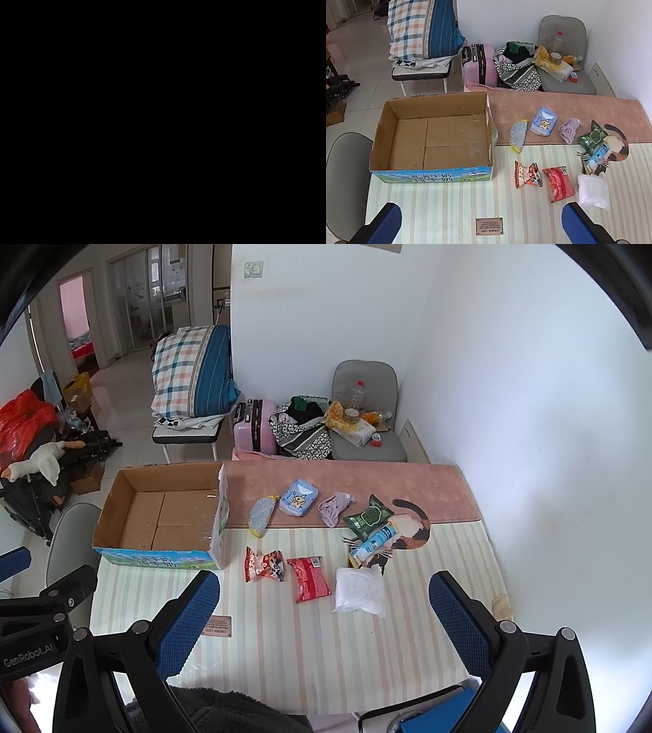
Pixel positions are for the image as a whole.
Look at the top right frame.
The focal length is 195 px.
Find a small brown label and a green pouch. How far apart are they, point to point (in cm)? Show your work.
Small brown label: at (489, 226), depth ≈ 49.5 cm
Green pouch: at (592, 137), depth ≈ 59.3 cm
Difference in the image plane ≈ 43.7 cm
Depth difference = 59.3 - 49.5 = 9.8 cm
Total distance = sqrt(difference in the image plane^2 + depth difference^2) = sqrt(43.7^2 + 9.8^2) = 44.8 cm
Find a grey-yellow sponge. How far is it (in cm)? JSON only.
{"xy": [518, 134], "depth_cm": 59.9}
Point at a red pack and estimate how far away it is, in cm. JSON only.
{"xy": [559, 183], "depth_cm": 51.6}
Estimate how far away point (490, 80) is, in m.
1.228
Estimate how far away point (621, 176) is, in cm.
55.6
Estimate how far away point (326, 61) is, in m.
1.401
